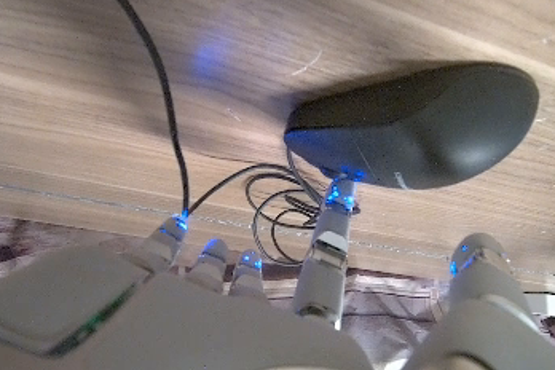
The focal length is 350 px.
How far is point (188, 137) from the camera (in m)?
0.216
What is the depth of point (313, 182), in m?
0.264
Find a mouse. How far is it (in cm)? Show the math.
Location: (415, 125)
Edges: (402, 76), (427, 188)
Span in pixels = √((427 - 402)² + (188 - 76)²) = 115 px
True span ≈ 4.3 cm
Distance = focal length × true span / span in pixels = 350 × 4.3 / 115 = 13.1 cm
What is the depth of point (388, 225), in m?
0.377
